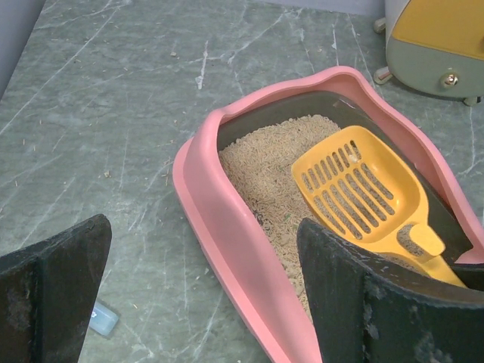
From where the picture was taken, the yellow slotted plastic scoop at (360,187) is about 31.6 centimetres away.
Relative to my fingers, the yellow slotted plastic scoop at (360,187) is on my right.
